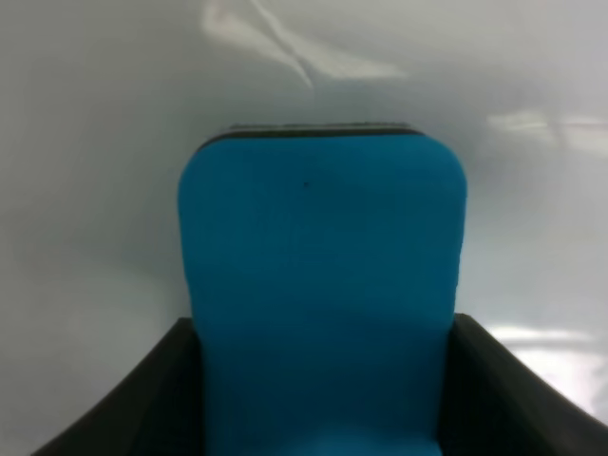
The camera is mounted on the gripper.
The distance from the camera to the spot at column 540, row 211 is 15.2cm.
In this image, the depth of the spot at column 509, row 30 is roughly 14.2cm.
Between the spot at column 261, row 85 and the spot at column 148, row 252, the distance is 5.2cm.
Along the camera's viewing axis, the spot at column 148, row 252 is 15.2cm out.
